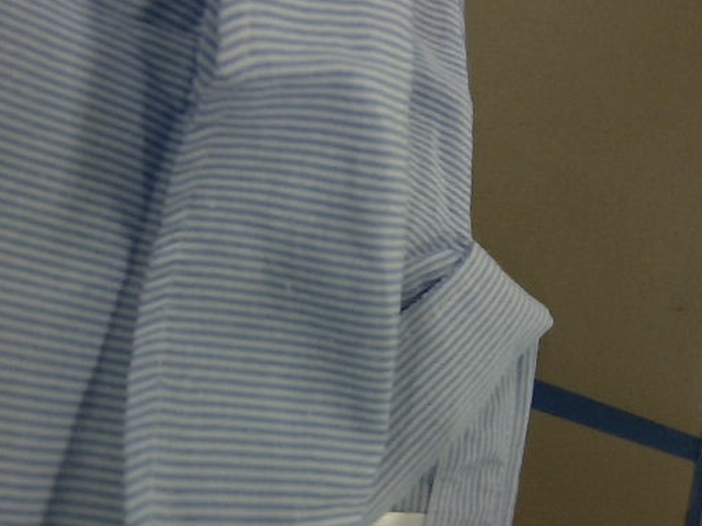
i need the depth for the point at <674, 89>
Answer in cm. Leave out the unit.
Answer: 26.3
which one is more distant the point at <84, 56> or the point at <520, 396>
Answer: point at <520, 396>
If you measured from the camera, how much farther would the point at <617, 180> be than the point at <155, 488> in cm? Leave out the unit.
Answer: 10.0
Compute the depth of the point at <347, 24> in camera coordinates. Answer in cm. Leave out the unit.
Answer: 16.9
